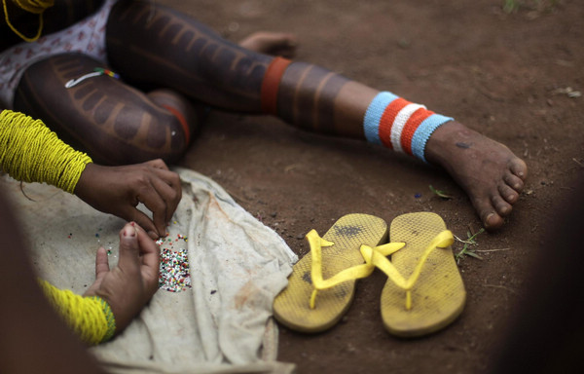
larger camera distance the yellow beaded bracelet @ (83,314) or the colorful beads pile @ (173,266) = colorful beads pile
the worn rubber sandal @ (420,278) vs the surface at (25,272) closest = surface at (25,272)
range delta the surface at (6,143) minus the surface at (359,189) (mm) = -198
